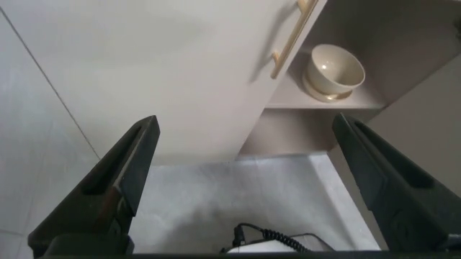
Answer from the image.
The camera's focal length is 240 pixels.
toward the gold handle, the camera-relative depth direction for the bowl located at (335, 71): closer
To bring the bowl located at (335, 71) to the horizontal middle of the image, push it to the left.
